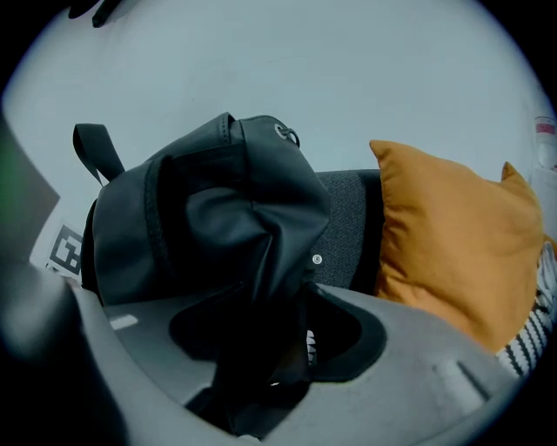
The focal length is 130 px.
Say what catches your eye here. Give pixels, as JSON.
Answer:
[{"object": "orange cushion", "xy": [452, 235]}, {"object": "dark grey cushion", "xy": [353, 222]}, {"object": "backpack", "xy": [204, 217]}]

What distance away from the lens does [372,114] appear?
24.0 centimetres

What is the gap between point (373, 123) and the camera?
24.5cm

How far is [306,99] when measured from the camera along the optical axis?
0.816 ft
